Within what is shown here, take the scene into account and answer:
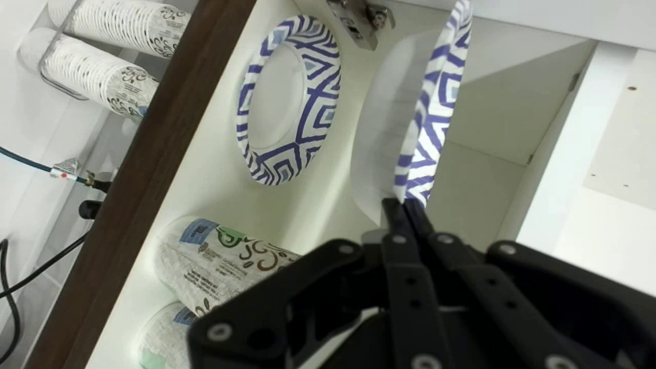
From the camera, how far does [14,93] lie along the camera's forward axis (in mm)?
746

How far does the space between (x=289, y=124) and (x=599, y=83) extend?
0.849 feet

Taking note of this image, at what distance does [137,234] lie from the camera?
0.29m

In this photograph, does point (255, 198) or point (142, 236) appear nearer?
point (142, 236)

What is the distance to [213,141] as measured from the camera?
307mm

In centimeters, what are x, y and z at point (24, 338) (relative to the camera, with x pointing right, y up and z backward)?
(-61.6, -30.8, -75.6)

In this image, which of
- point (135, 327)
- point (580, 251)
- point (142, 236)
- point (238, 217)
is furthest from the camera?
point (580, 251)

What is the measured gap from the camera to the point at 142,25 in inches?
24.93

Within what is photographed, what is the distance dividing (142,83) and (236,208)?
367mm

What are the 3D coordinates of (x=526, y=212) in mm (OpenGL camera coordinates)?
(111, -16, -213)

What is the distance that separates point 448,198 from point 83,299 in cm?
42.2

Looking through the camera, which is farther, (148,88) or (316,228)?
(148,88)

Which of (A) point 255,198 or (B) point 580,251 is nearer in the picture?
(A) point 255,198

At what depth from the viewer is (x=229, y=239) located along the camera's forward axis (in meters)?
0.28

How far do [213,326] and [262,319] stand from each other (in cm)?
1.1

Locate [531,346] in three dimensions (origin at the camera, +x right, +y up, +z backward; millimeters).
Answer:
(39, -31, -73)

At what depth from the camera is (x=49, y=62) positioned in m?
0.68

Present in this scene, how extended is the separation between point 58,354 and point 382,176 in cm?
29.4

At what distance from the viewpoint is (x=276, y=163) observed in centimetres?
35.8

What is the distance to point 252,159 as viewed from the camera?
30.2cm

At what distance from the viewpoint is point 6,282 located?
757 millimetres

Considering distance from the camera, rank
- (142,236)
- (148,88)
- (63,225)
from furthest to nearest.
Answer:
(63,225) → (148,88) → (142,236)

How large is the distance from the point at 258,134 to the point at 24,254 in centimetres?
75.8
